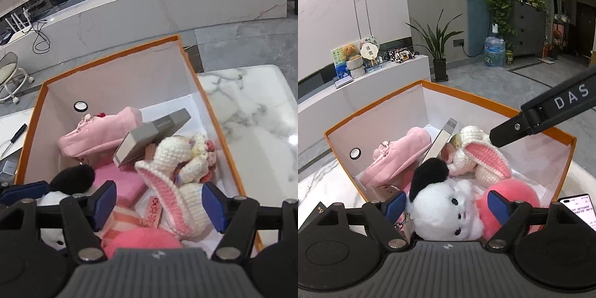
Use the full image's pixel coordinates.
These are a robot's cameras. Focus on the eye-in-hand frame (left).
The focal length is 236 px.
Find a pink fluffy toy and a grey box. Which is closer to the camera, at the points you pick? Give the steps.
Pink fluffy toy: at (139, 239), depth ≈ 19.2 cm
Grey box: at (151, 135), depth ≈ 24.7 cm
Compare the depths: 19.2 < 24.7
Closer to the camera: pink fluffy toy
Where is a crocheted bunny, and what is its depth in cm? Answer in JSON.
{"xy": [182, 167], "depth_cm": 23.9}
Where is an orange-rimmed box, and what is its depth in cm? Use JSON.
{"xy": [114, 56], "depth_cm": 31.6}
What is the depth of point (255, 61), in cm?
102.7
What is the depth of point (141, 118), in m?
0.295
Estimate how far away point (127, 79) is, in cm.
34.8
